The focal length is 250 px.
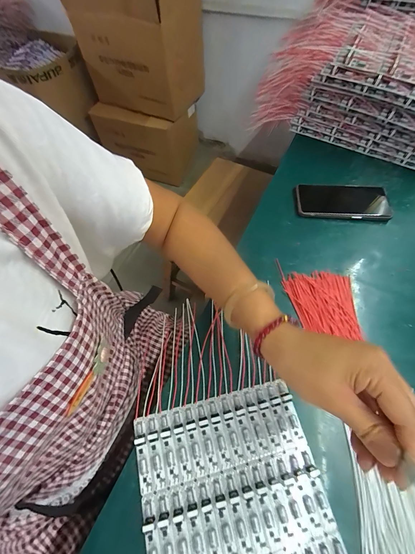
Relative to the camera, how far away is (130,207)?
265mm

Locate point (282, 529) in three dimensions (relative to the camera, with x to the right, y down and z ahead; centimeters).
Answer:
(7.7, 25.9, 26.1)

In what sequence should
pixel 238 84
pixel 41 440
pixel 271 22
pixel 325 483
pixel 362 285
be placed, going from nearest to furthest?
pixel 41 440 → pixel 325 483 → pixel 362 285 → pixel 271 22 → pixel 238 84

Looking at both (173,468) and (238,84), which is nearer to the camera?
(173,468)

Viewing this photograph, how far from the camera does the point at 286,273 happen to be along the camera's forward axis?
400 millimetres

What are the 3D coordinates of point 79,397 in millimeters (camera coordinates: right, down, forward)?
(-119, 111, 235)

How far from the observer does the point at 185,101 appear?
3.963 ft

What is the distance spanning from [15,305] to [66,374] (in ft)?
0.23

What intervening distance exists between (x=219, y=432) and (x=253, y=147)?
1598 millimetres

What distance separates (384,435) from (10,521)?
1.501 ft

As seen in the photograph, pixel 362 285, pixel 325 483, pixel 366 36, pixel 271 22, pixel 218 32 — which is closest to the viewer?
pixel 325 483

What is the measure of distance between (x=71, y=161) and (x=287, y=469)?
37.7 centimetres

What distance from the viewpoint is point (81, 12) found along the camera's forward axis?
1.04 meters

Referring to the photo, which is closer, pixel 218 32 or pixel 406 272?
pixel 406 272

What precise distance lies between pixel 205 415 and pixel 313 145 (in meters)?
0.57

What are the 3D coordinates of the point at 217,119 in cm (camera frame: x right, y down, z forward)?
(5.8, -89.9, 144.5)

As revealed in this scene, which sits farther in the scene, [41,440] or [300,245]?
[300,245]

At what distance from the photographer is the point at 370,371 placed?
0.17 meters

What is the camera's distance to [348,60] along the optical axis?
429mm

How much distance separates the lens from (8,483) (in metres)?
0.20

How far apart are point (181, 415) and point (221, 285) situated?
16.9 centimetres

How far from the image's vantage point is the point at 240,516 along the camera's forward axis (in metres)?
0.27

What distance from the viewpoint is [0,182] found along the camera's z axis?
0.534 ft
